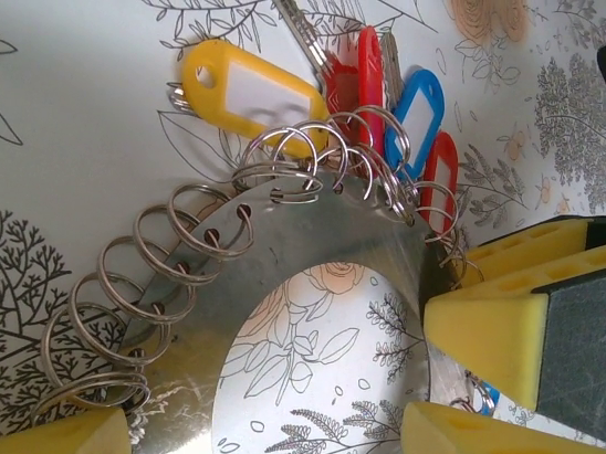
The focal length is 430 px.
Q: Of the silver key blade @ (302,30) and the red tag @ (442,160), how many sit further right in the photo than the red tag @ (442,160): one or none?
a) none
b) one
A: a)
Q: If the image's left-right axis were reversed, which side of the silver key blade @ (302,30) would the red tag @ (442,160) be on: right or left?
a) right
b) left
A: b)
